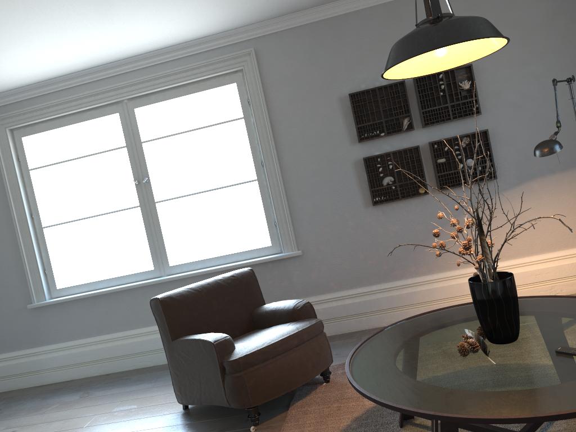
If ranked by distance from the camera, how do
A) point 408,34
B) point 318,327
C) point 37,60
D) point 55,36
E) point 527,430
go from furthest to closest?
point 37,60 → point 55,36 → point 318,327 → point 527,430 → point 408,34

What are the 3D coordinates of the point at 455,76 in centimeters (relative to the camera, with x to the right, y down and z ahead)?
(135, -109, 401)

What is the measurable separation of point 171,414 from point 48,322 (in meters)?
2.07

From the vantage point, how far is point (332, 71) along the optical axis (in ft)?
13.8

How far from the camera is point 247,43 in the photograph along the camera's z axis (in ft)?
14.1

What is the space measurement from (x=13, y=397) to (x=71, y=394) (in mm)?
699

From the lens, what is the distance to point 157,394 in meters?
3.79

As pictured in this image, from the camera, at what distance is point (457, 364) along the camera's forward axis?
1930mm

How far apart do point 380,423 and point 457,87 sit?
8.84ft

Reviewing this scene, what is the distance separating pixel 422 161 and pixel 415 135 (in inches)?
9.0

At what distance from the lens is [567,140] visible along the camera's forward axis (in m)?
4.00

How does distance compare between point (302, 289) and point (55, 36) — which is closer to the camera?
point (55, 36)

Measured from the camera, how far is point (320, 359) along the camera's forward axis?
3.07m

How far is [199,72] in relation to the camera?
4.36 metres

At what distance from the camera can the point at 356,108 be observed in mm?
4187

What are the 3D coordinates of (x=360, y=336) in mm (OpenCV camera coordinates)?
(603, 1020, 4126)

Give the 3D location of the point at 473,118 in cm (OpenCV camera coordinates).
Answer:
(152, -77, 409)

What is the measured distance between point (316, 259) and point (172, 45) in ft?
7.31

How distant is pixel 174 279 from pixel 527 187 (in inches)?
122

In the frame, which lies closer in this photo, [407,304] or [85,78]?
[407,304]

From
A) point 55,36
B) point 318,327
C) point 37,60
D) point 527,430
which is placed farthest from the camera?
point 37,60

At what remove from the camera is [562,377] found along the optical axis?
1.64 meters

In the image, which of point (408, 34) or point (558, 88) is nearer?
point (408, 34)
